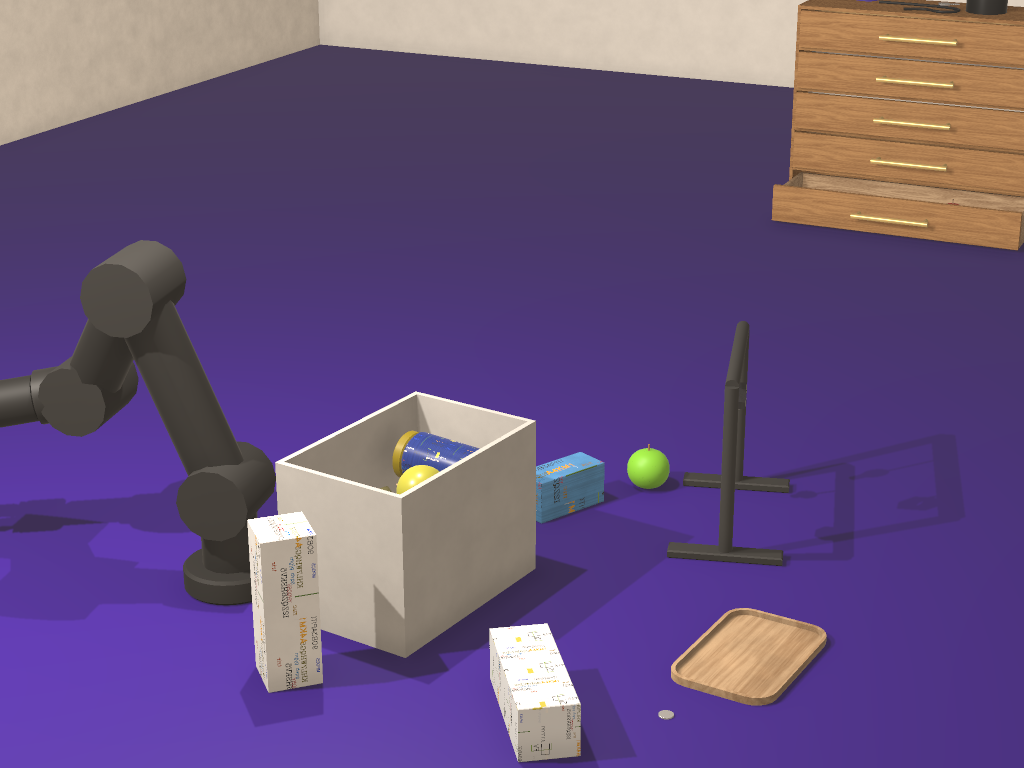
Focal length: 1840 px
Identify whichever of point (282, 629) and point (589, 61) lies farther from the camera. point (589, 61)
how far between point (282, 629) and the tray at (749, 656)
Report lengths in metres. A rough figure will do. 0.6m
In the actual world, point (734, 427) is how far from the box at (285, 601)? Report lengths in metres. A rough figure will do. 0.7m
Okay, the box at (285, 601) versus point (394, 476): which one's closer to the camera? the box at (285, 601)
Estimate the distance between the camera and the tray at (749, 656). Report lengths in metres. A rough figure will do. 2.3m
